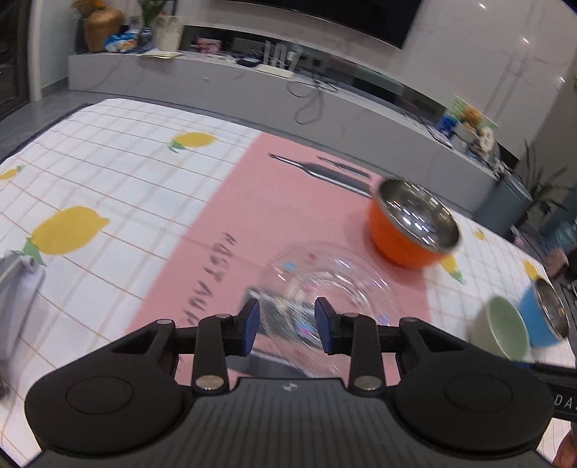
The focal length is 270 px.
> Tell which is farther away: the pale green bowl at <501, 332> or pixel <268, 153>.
pixel <268, 153>
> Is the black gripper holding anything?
No, the gripper doesn't appear to be holding anything.
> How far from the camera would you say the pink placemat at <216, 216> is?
300 millimeters
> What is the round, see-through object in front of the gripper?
A clear plate
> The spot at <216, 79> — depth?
1266 millimeters
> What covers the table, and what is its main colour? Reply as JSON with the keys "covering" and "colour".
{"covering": "tablecloth", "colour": "white"}
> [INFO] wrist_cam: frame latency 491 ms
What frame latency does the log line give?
The log line gives a frame latency of 491 ms.
